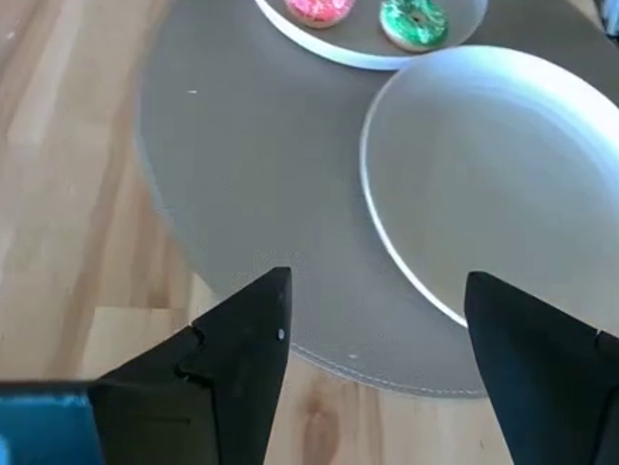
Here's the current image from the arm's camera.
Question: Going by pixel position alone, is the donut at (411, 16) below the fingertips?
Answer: no

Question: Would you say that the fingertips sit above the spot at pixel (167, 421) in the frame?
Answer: yes

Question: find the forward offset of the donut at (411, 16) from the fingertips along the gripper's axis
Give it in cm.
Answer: 27.2

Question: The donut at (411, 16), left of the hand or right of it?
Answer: right

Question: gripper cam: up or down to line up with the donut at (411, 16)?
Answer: up

